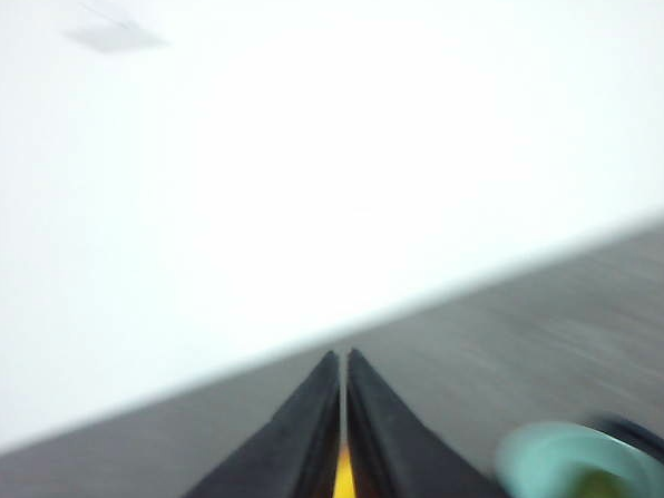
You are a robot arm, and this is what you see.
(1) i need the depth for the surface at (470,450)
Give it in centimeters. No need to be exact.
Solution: 54
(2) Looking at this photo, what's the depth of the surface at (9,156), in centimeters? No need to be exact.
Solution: 61
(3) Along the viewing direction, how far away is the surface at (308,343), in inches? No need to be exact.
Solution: 33
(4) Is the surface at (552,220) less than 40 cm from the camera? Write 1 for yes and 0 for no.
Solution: 0
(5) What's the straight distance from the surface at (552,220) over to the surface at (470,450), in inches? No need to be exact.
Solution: 20
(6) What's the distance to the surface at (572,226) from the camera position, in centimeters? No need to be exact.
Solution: 92
